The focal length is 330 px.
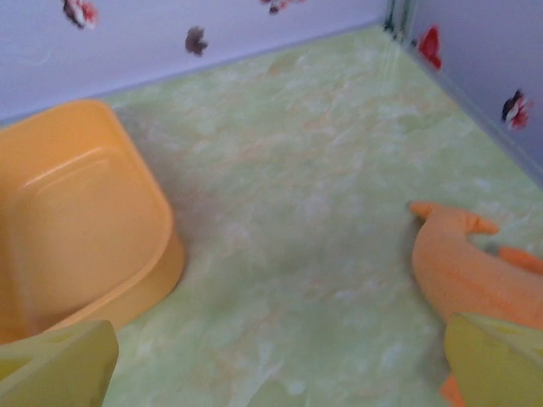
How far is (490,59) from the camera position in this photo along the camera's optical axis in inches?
15.54

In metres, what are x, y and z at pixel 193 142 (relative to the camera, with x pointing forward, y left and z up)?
(0.384, 0.094, 0.071)

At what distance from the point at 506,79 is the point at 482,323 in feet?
1.352

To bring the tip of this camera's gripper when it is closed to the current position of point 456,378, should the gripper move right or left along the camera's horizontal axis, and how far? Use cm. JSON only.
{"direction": "right", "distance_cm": 4.9}

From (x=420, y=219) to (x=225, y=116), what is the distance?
25.1 centimetres

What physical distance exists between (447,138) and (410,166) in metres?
0.058

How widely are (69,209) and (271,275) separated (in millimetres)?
227

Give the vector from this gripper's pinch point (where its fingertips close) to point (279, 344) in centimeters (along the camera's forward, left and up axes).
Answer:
(15.5, -0.3, -6.9)

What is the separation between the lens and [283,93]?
1.368 feet

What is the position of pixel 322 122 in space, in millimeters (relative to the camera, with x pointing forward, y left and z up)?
(380, -56, 94)

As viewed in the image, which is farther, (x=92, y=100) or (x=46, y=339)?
(x=92, y=100)

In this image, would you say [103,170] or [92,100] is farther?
[103,170]

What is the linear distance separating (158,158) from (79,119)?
0.090 meters

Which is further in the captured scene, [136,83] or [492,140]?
[136,83]

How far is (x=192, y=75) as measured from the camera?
1.523 feet

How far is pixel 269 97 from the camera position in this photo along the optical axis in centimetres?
41.7

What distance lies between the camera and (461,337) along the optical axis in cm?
8.6

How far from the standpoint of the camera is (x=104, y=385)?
9.0 centimetres

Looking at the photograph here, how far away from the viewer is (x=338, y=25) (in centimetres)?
51.4

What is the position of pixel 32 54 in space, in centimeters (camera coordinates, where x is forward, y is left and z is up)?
(43.1, 31.8, 19.7)

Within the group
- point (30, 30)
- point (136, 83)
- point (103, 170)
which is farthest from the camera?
point (136, 83)

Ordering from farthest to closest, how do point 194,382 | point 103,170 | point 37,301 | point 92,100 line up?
1. point 103,170
2. point 92,100
3. point 37,301
4. point 194,382

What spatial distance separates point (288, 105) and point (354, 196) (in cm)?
15.4

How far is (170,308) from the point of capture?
0.273 meters

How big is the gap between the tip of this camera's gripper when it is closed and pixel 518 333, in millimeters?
58

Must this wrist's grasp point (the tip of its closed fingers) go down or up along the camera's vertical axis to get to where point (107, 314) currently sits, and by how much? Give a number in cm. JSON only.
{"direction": "down", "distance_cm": 3.6}

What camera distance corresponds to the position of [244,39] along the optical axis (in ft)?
1.612
